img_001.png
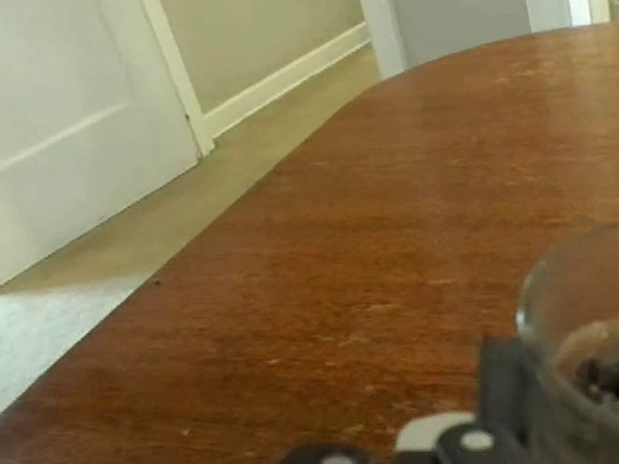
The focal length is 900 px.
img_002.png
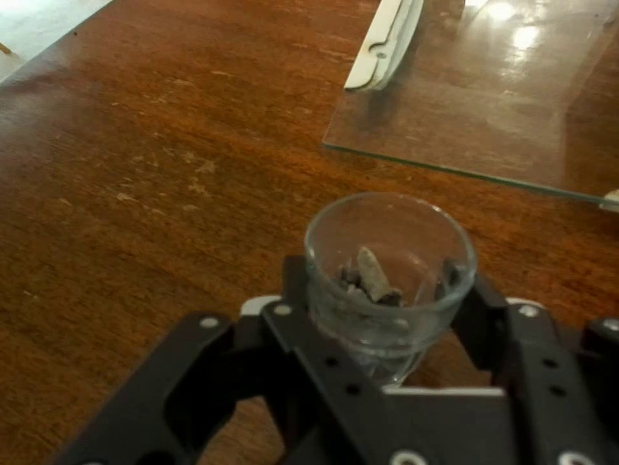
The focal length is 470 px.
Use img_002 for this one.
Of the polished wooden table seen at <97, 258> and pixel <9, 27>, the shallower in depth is the polished wooden table seen at <97, 258>.
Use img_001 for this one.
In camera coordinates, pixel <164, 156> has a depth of 3.01 meters.
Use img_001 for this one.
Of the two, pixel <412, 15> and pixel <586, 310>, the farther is pixel <412, 15>.
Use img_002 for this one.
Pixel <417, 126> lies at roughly 0.28 meters from the camera.
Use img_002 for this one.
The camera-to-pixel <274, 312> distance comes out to 0.12 meters.
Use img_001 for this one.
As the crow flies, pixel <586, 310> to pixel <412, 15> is 2.22 meters.
